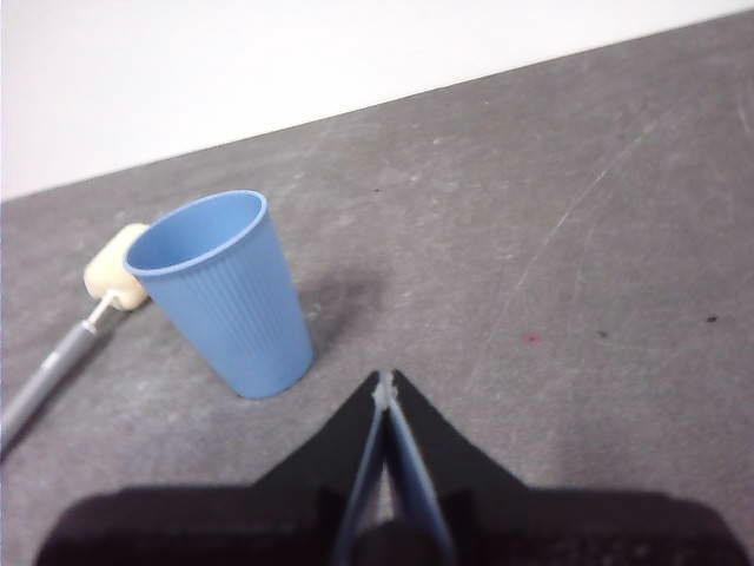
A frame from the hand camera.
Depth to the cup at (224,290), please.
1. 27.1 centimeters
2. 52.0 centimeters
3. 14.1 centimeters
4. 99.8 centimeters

1. 27.1 centimeters

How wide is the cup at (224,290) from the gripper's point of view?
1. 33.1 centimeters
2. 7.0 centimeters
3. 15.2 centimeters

2. 7.0 centimeters

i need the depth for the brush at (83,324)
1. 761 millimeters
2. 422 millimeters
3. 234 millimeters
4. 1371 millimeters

2. 422 millimeters

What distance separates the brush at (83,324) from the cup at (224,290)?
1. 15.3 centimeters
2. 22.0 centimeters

2. 22.0 centimeters

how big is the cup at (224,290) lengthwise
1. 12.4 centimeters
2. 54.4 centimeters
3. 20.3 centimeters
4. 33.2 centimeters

1. 12.4 centimeters

